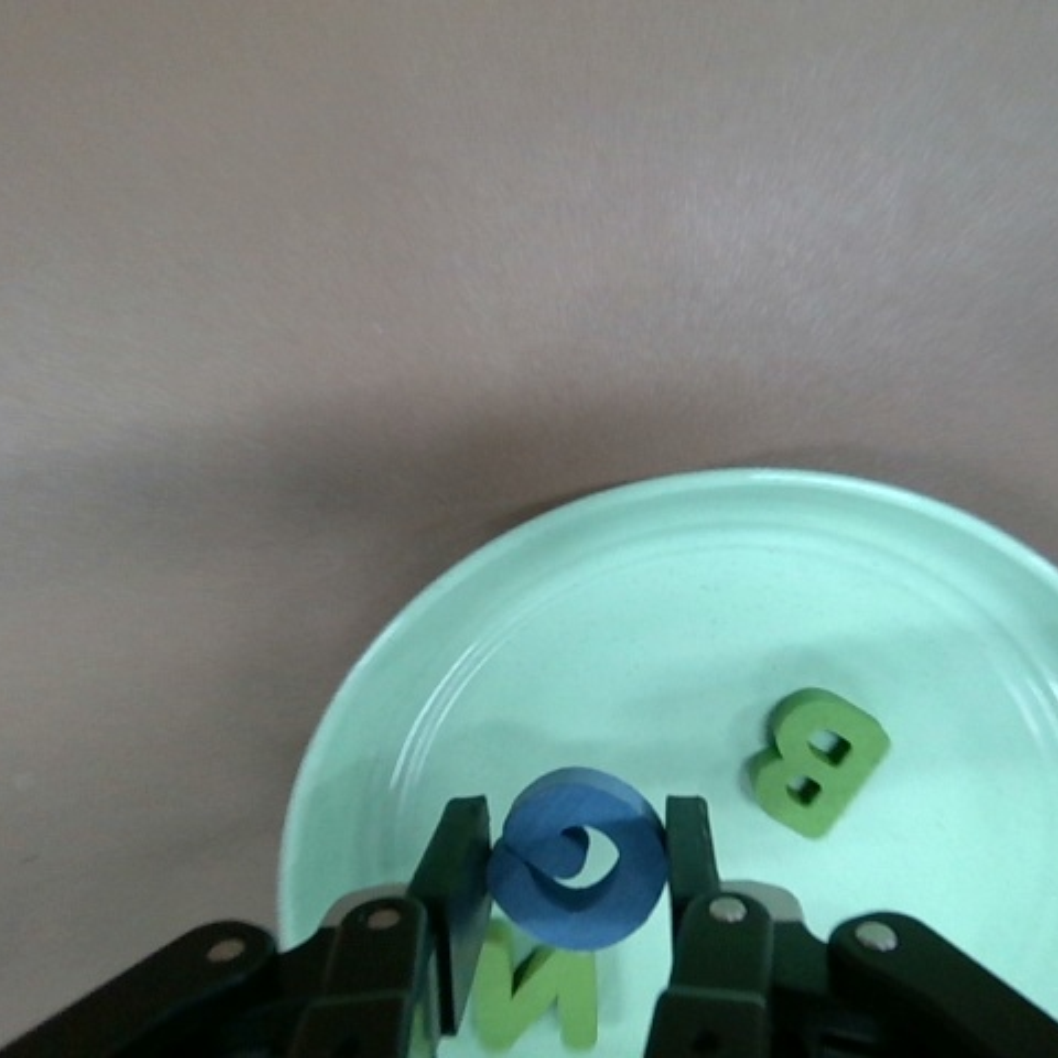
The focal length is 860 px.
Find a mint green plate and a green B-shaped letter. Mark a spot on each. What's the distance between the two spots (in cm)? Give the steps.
Mint green plate: at (622, 638), depth ≈ 19.3 cm
Green B-shaped letter: at (834, 743), depth ≈ 19.7 cm
Gap in the image plane ≈ 5.5 cm
Depth gap = 19.7 - 19.3 = 0.4 cm
Total distance = √(gap in the image plane² + depth gap²) = √(5.5² + 0.4²) = 5.5 cm
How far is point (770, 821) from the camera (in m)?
0.202
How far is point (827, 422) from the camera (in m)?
0.188
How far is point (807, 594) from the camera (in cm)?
19.0
